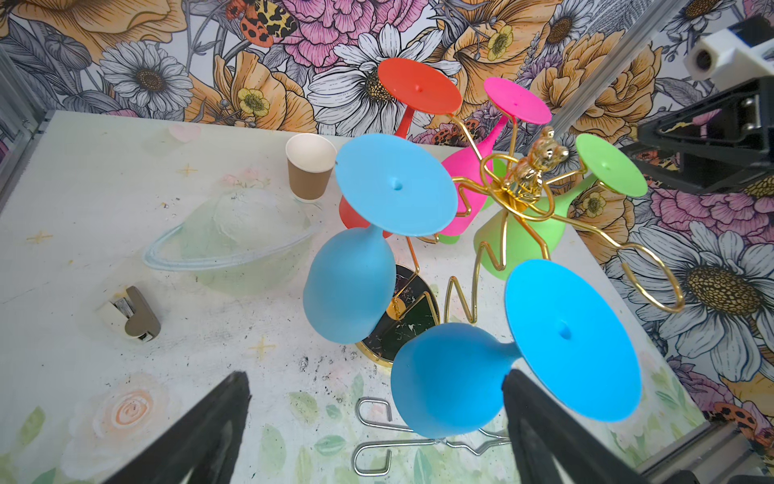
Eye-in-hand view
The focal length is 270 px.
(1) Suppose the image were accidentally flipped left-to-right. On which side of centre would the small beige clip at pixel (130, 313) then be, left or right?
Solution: Right
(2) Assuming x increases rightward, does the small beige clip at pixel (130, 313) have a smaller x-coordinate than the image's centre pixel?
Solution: Yes
